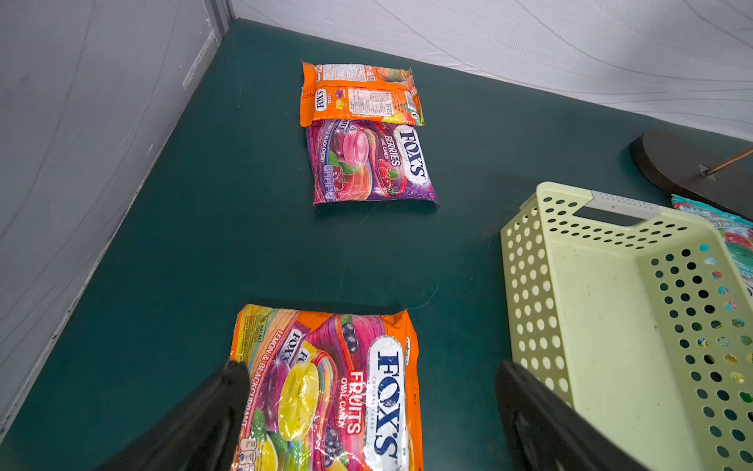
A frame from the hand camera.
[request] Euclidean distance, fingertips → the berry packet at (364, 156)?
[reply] 10.2 in
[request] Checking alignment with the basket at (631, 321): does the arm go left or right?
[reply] right
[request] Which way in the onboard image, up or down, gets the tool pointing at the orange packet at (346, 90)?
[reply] up
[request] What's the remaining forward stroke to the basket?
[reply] 6.4 in
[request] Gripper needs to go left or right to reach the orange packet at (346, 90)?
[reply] left
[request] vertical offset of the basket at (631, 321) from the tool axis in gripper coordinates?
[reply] down 5.5 in
